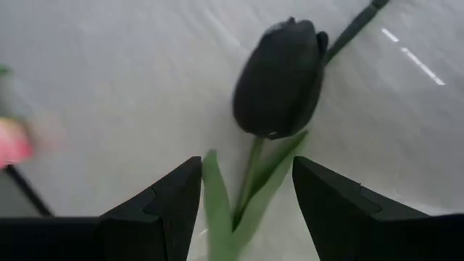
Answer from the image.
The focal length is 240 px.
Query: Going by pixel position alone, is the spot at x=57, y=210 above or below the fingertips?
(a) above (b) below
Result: b
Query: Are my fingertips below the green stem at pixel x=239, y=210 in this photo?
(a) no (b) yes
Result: a
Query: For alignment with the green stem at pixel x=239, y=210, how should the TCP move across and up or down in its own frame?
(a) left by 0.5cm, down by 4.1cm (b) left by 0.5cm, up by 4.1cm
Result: a
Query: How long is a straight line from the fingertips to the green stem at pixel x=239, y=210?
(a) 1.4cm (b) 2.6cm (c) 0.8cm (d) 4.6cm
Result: d
